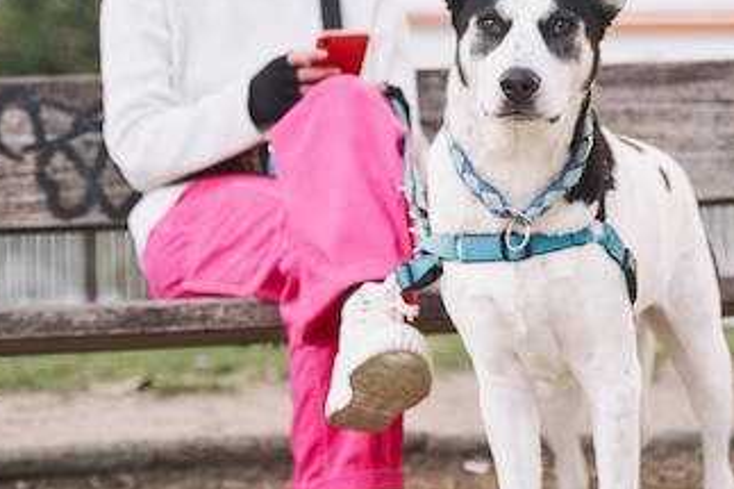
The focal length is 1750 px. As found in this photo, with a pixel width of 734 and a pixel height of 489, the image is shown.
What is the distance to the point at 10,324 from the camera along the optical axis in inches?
167

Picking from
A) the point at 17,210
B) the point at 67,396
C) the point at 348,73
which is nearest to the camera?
the point at 348,73

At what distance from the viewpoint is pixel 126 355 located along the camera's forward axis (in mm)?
10356

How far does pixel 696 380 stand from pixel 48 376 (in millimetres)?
5439

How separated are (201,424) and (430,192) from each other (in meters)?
3.36

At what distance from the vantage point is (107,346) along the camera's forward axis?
15.2ft

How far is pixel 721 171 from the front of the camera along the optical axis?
5.51 metres

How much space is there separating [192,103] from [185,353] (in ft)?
19.3

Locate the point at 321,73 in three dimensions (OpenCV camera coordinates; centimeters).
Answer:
(-11, -43, 437)

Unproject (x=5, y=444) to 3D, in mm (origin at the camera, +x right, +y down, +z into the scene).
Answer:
(-1316, 728, 6425)

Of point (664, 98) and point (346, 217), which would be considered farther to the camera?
point (664, 98)

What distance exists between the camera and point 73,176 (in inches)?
208

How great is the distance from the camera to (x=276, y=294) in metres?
4.30

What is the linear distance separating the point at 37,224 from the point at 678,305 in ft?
6.79

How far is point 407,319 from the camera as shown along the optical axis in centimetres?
383

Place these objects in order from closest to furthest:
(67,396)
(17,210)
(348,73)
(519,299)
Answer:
(519,299), (348,73), (17,210), (67,396)

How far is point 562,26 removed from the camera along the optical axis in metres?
3.50

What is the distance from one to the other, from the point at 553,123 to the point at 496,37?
8.7 inches

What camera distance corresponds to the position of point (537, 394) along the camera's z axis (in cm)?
425

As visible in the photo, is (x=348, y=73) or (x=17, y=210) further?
(x=17, y=210)

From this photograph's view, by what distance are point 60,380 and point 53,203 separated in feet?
12.0

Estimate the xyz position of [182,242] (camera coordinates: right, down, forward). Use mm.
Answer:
(-475, -6, 4526)

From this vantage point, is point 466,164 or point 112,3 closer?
point 466,164
